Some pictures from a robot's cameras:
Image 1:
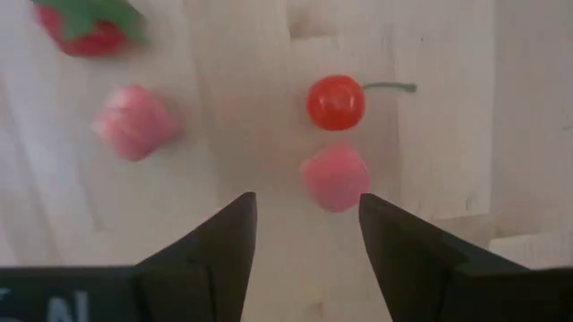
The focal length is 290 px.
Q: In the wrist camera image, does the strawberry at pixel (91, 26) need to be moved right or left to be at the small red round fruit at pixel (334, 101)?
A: Right
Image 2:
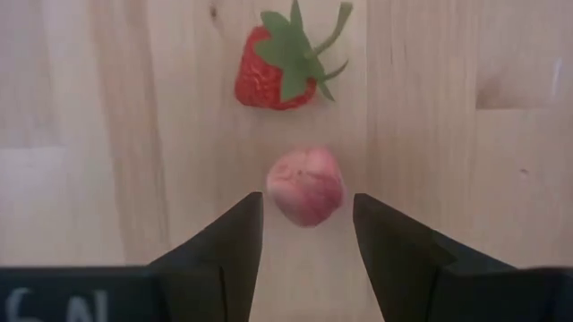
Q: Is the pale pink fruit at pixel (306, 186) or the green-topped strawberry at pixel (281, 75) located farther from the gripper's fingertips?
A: The green-topped strawberry
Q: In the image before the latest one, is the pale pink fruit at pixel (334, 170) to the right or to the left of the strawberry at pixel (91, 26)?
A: Right
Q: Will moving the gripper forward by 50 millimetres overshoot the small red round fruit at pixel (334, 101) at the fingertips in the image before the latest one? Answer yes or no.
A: Yes
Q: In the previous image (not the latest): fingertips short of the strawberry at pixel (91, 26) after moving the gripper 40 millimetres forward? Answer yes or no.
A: No
